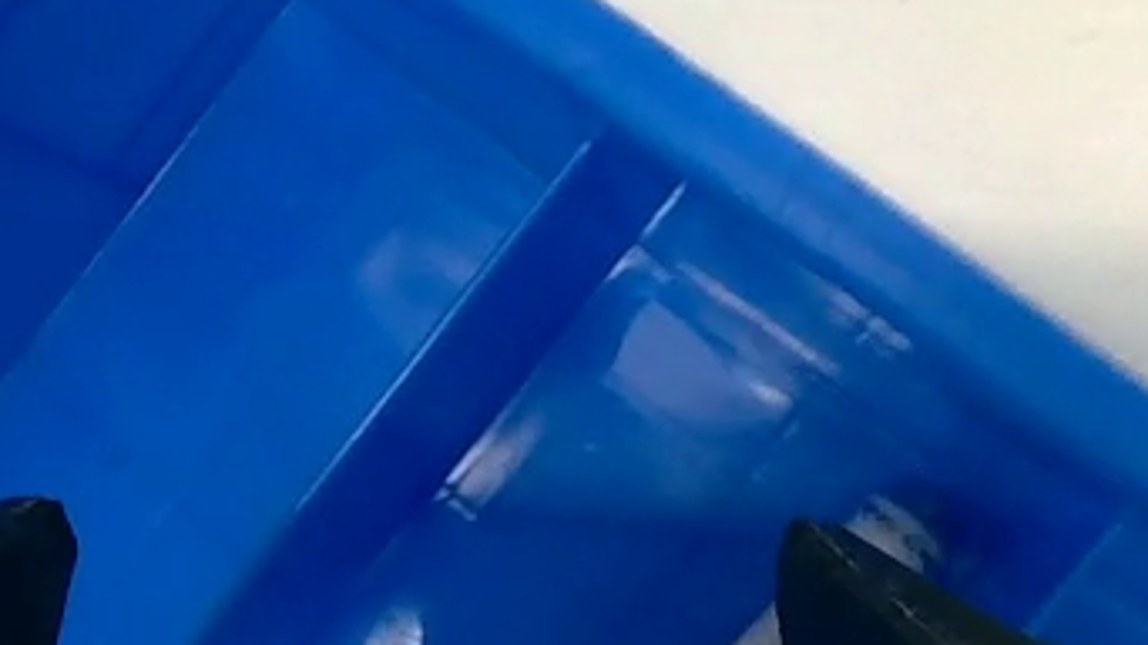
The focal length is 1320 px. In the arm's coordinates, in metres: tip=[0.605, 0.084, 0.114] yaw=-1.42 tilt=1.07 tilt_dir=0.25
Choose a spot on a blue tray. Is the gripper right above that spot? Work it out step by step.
Blue tray: pixel (193, 193)
Going straight down, the gripper lands at: (526, 579)
Offset right in the image ≈ -0.062 m
Offset up in the image ≈ 0.071 m
Image right, in the arm's axes = (cos(yaw), sin(yaw)) = (cos(-1.42), sin(-1.42)) = (0.150, -0.989)
Image up, in the arm's axes = (-sin(yaw), cos(yaw)) = (0.989, 0.150)
Move = offset right × image right + offset up × image up = -0.062 × (0.150, -0.989) + 0.071 × (0.989, 0.150) = (0.061, 0.072) m
Goal = tip + move = (0.605, 0.084) + (0.061, 0.072) = (0.666, 0.156) m
Length of the move = √(0.061² + 0.072²) = 0.094 m
Lined up (within 0.02 m)? 0.094 ≥ 0.02, so no
